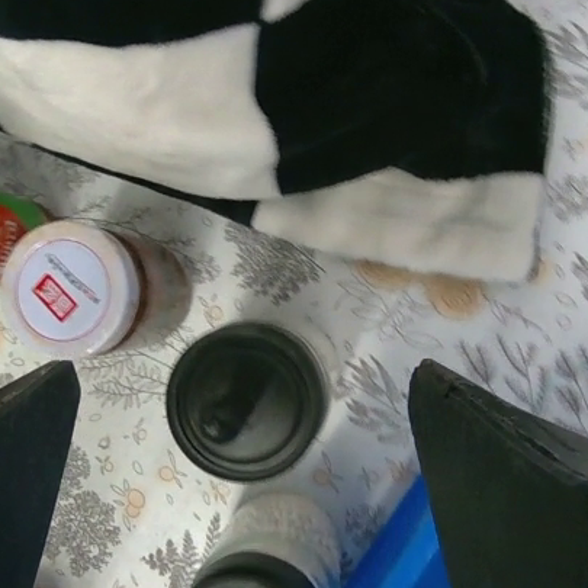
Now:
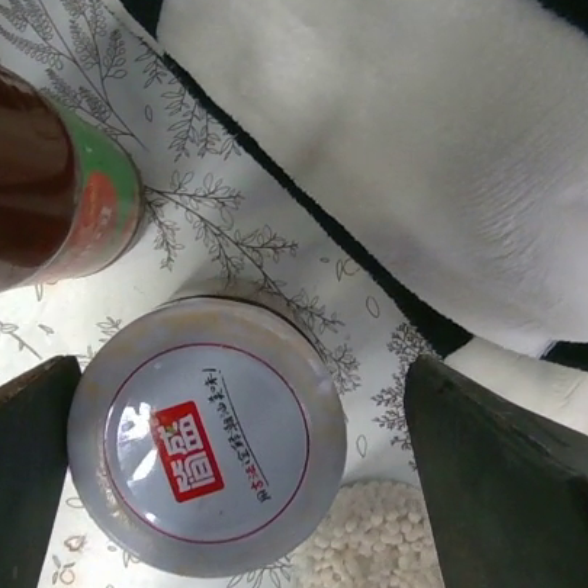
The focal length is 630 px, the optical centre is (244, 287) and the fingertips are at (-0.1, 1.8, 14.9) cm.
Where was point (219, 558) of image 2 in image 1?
[90, 340]
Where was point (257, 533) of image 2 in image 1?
[100, 318]
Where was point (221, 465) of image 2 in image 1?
[72, 296]
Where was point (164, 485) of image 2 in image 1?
[53, 318]
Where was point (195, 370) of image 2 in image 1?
[42, 258]
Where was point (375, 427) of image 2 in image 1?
[240, 289]
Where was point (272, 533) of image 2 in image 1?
[106, 315]
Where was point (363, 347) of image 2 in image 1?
[212, 246]
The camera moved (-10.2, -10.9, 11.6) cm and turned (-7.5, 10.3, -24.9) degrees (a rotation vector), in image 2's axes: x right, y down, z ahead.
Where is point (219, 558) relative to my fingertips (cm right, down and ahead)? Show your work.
In image 1: (90, 340)
Lens distortion: small
With the camera's turn undone = (90, 340) rotated by (7.5, -10.3, 24.9) degrees = (-25, 160)
Parallax in y = 160 - 558 = -398 px
Pixels from centre = 160 - 287 = -127 px
Depth = (focal length * move down - pixels from centre * move ahead) / parallax = (630 * (-10.9) - (-127) * 11.6) / (-398) = (-6867 - (-1473.2)) / (-398) = -5393.8 / (-398) = 13.6 cm
Right of the camera = (x - centre x) * depth / focal length = (219 - 244) * 13.6 / 630 = -0.5 cm
Down from the camera = (y - centre y) * depth / focal length = (558 - 287) * 13.6 / 630 = 5.9 cm
From the fingertips = (right, down, depth) - fingertips = (-0.5, 5.9, 13.6) - (-0.1, 1.8, 14.9) = (-0.4, 4.1, -1.3) cm
Between the fingers? maybe
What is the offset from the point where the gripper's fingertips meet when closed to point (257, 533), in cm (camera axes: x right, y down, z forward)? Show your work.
In image 1: (100, 318)
Lens distortion: small
With the camera's turn undone = (100, 318) rotated by (7.5, -10.3, 24.9) degrees = (-5, 144)
Parallax in y = 144 - 533 = -389 px
Pixels from centre = 144 - 287 = -143 px
Depth = (focal length * move down - pixels from centre * move ahead) / parallax = (630 * (-10.9) - (-143) * 11.6) / (-389) = (-6867 - (-1658.8)) / (-389) = -5208.2 / (-389) = 13.4 cm
Right of the camera = (x - centre x) * depth / focal length = (257 - 244) * 13.4 / 630 = 0.3 cm
Down from the camera = (y - centre y) * depth / focal length = (533 - 287) * 13.4 / 630 = 5.2 cm
From the fingertips = (right, down, depth) - fingertips = (0.3, 5.2, 13.4) - (-0.1, 1.8, 14.9) = (0.4, 3.4, -1.5) cm
Between the fingers? maybe
